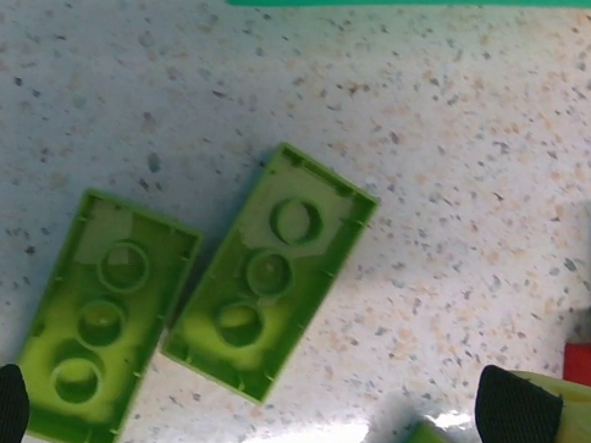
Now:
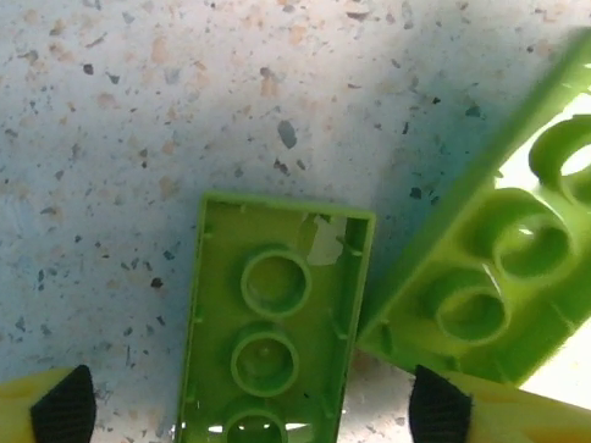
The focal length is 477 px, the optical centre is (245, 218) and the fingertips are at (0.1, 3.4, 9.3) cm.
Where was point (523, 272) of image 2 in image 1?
[271, 292]
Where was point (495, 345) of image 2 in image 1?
[263, 347]
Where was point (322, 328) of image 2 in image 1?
[149, 309]
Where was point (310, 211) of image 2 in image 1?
[159, 221]
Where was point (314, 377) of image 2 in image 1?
[134, 345]
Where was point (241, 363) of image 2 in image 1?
[82, 320]
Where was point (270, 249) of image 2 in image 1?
[125, 241]
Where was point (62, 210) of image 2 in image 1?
out of view
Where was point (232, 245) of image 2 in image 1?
[98, 231]
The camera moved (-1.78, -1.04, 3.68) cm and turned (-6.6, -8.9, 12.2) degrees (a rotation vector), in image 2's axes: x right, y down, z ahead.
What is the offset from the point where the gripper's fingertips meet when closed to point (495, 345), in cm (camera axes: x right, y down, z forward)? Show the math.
In image 1: (263, 347)
Lens distortion: small
With the camera's turn undone = (263, 347) rotated by (6.6, 8.9, -12.2) degrees = (358, 278)
Parallax in x = 358 - 495 = -137 px
Pixels from centre = 358 - 245 = 113 px
Depth = (focal length * move right - pixels from centre * move ahead) / parallax = (477 * (-1.78) - 113 * 3.68) / (-137) = (-849.06 - 415.84) / (-137) = -1264.9 / (-137) = 9.2 cm
Right of the camera = (x - centre x) * depth / focal length = (495 - 245) * 9.2 / 477 = 4.8 cm
Down from the camera = (y - centre y) * depth / focal length = (345 - 218) * 9.2 / 477 = 2.4 cm
From the fingertips = (right, down, depth) - fingertips = (4.8, 2.4, 9.2) - (0.1, 3.4, 9.3) = (4.7, -1.0, -0.1) cm
Between the fingers? maybe
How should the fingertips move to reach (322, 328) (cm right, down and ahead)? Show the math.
In image 1: (149, 309)
Lens distortion: small
With the camera's turn undone = (149, 309) rotated by (6.6, 8.9, -12.2) degrees = (240, 262)
Parallax in x = 240 - 322 = -82 px
Pixels from centre = 240 - 245 = -5 px
Depth = (focal length * move right - pixels from centre * move ahead) / parallax = (477 * (-1.78) - (-5) * 3.68) / (-82) = (-849.06 - (-18.4)) / (-82) = -830.66 / (-82) = 10.1 cm
Right of the camera = (x - centre x) * depth / focal length = (322 - 245) * 10.1 / 477 = 1.6 cm
Down from the camera = (y - centre y) * depth / focal length = (328 - 218) * 10.1 / 477 = 2.3 cm
From the fingertips = (right, down, depth) - fingertips = (1.6, 2.3, 10.1) - (0.1, 3.4, 9.3) = (1.5, -1.1, 0.8) cm
Between the fingers? maybe
